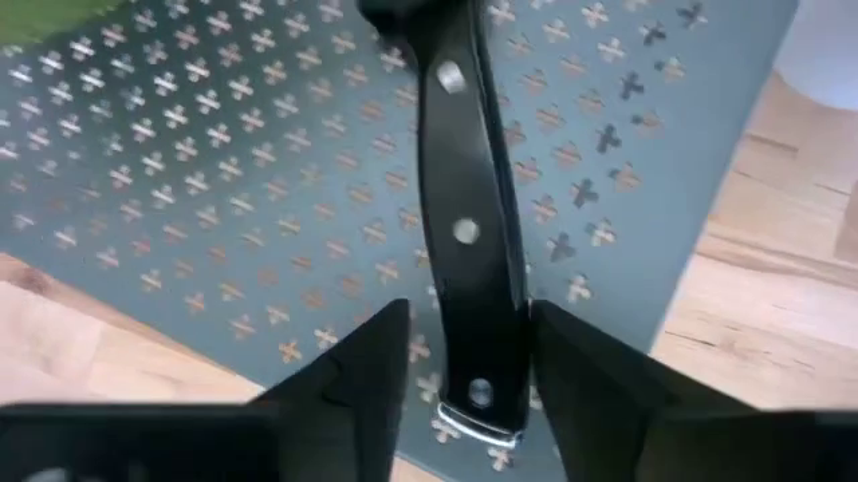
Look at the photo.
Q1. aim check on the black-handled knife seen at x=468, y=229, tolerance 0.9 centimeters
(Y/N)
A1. N

